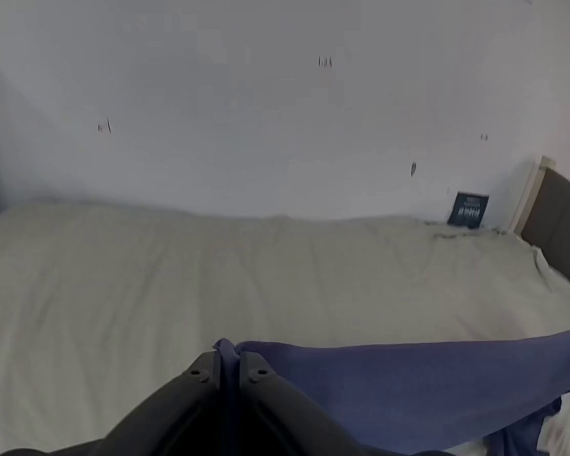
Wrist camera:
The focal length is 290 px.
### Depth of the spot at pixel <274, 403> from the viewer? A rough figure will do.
From the lens, the spot at pixel <274, 403> is about 7 centimeters away.

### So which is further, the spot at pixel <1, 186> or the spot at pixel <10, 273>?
As for the spot at pixel <1, 186> and the spot at pixel <10, 273>, the farther away is the spot at pixel <1, 186>.

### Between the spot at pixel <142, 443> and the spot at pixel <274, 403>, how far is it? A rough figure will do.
Measured point to point, the spot at pixel <274, 403> and the spot at pixel <142, 443> are 4 centimeters apart.

